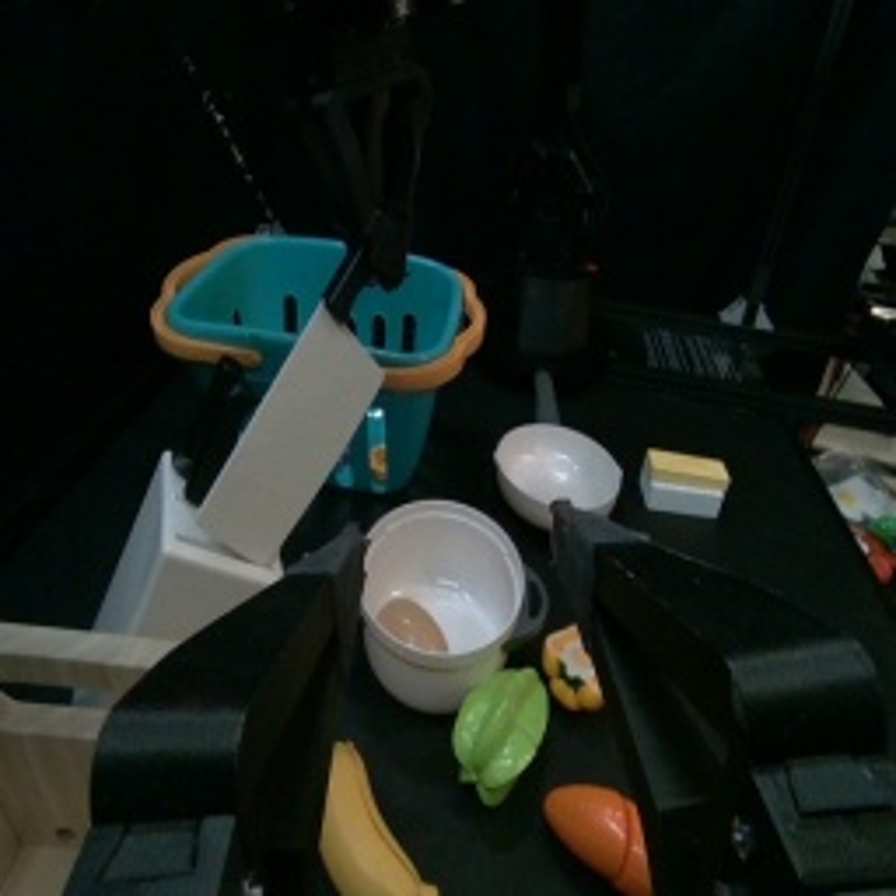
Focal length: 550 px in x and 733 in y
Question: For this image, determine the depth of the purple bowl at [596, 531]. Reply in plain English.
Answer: I don't see the purple bowl anywhere in the frame.

Question: How far is the white bowl at [551, 467] from where the picture was taken? Reply in plain English.
Answer: 22.8 in from the camera.

